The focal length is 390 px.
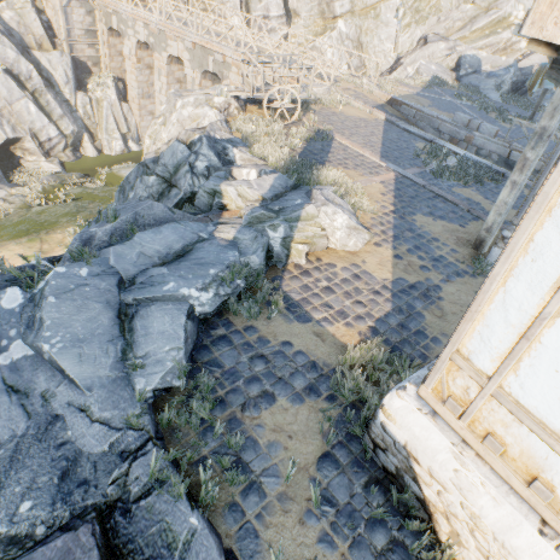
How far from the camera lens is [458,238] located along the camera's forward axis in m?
8.44

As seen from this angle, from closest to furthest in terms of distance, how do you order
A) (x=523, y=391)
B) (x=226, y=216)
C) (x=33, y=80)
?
(x=523, y=391) < (x=226, y=216) < (x=33, y=80)

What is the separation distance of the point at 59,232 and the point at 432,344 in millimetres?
17018

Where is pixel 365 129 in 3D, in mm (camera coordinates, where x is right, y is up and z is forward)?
(3166, 5522, 13708)

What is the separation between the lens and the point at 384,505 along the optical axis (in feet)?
12.7

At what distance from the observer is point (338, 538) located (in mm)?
3607

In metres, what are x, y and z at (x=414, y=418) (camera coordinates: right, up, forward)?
(1.29, -1.30, 3.58)

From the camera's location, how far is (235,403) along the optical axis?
455cm

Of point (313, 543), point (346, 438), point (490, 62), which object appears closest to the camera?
point (313, 543)

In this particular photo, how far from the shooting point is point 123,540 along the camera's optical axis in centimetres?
327

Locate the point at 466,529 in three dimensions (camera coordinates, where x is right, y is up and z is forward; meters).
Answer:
(1.67, -2.22, 3.35)

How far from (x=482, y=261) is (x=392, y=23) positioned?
32.2 m

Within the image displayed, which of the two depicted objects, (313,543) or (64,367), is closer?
(313,543)

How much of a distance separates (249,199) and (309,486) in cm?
558

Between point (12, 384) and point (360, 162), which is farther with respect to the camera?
point (360, 162)

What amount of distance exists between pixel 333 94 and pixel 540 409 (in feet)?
53.6

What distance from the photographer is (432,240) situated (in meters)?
8.17

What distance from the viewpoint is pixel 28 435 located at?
3759 millimetres

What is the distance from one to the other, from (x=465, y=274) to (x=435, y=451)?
4816 mm

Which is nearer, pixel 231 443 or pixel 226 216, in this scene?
pixel 231 443

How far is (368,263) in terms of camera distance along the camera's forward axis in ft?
23.3

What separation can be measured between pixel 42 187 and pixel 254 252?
1908cm

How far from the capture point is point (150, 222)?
22.4 ft
